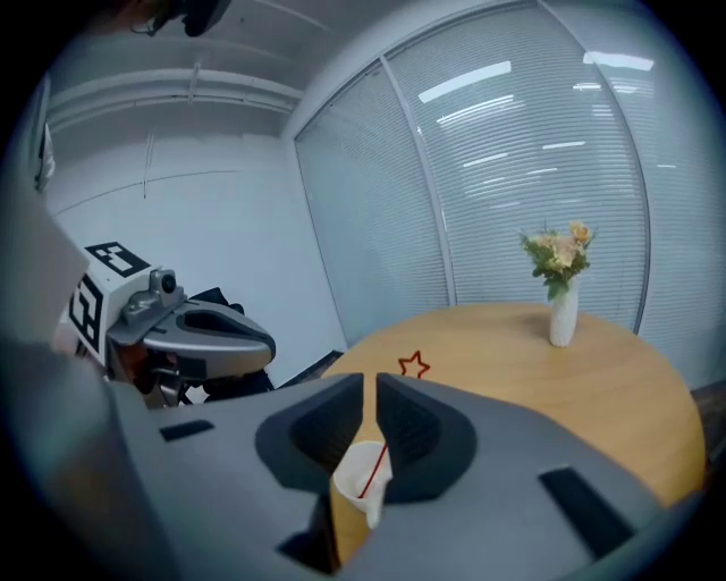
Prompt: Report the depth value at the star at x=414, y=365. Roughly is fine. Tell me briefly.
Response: The range from the camera to the star at x=414, y=365 is 47 centimeters.

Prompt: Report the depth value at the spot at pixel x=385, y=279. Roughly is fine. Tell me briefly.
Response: The range from the camera to the spot at pixel x=385, y=279 is 120 centimeters.

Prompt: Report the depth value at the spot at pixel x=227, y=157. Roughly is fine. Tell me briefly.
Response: The range from the camera to the spot at pixel x=227, y=157 is 109 centimeters.

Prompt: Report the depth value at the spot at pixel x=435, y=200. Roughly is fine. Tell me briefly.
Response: The range from the camera to the spot at pixel x=435, y=200 is 81 centimeters.

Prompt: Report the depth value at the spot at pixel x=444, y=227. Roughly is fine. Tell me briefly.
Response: The range from the camera to the spot at pixel x=444, y=227 is 84 centimeters.

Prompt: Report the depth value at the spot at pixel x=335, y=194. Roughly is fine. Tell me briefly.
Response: The range from the camera to the spot at pixel x=335, y=194 is 123 centimeters.

